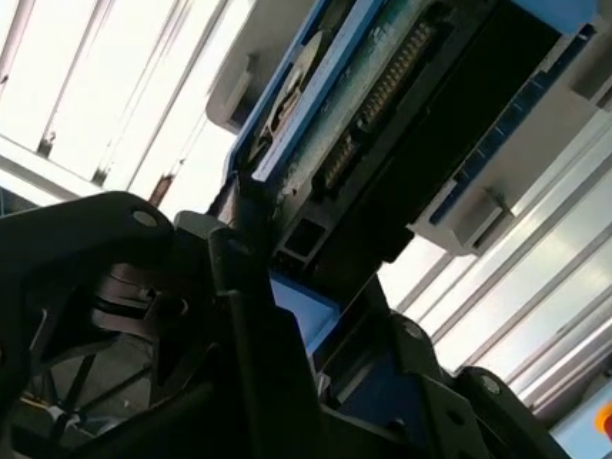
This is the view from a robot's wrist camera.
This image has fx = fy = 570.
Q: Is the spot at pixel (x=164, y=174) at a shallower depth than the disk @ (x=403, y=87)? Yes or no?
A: no
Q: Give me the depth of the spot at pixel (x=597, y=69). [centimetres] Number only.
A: 34.1
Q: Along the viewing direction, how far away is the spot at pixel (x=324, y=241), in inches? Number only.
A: 4.8
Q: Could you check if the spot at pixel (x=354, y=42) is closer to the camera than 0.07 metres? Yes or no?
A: no
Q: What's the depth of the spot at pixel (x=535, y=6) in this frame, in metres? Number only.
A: 0.100
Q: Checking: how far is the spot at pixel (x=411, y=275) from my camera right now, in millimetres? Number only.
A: 424
